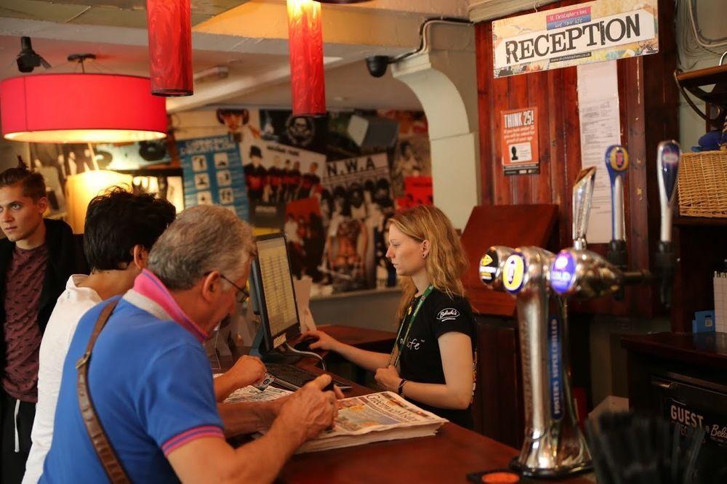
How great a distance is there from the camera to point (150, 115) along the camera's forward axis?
4918 mm

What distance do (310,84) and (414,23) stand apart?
2.27 meters

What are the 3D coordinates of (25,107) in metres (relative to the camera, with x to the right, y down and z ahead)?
(-1.92, -0.76, 4.67)

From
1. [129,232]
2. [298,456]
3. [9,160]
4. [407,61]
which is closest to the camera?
[298,456]

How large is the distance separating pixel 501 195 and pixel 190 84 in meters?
2.61

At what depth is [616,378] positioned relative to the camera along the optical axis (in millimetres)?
4508

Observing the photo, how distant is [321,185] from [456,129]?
12.9ft

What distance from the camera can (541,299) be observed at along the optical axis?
1693mm

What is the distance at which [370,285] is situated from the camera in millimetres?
9664

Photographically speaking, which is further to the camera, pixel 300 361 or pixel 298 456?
pixel 300 361

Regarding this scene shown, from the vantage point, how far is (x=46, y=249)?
358cm

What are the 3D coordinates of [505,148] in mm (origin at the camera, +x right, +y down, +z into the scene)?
(837, -550, 4855)

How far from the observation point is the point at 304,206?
920cm

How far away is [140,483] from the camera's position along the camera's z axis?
1.72 meters

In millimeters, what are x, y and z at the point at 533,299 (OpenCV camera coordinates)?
(351, 117, 1695)

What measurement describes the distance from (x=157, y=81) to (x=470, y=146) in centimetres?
310

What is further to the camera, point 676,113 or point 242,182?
point 242,182

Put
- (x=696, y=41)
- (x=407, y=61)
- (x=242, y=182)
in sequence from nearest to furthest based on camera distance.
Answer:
(x=696, y=41) < (x=407, y=61) < (x=242, y=182)

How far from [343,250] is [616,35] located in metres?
5.67

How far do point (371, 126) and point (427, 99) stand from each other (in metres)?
4.04

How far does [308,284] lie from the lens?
411cm

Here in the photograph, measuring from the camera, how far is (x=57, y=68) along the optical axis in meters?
6.58

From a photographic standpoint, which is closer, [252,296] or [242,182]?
[252,296]
